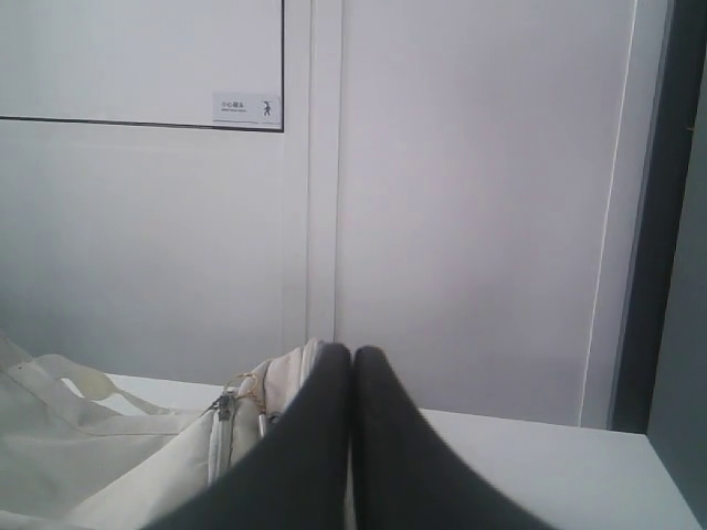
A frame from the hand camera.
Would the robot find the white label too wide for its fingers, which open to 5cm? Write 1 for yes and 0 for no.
1
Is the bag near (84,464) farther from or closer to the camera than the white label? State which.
closer
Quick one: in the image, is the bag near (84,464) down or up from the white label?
down
